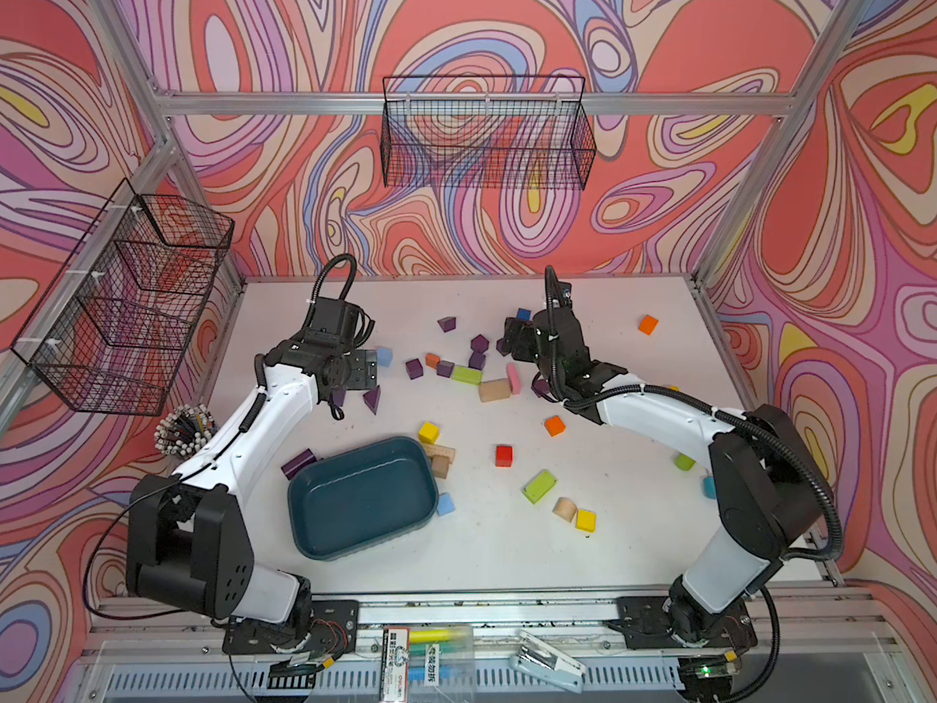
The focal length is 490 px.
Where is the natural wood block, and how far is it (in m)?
(491, 391), 1.017 m
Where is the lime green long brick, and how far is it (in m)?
(473, 377), 1.040 m
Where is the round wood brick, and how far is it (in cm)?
(565, 507), 86.1 cm
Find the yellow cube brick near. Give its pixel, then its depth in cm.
(586, 521), 85.0 cm
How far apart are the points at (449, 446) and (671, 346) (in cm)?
55.6
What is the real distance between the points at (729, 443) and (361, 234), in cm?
90.7
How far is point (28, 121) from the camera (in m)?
0.651
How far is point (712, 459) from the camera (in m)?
0.484
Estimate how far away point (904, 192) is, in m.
0.705
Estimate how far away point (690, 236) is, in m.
1.180
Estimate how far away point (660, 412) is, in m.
0.567
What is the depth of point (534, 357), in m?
0.789
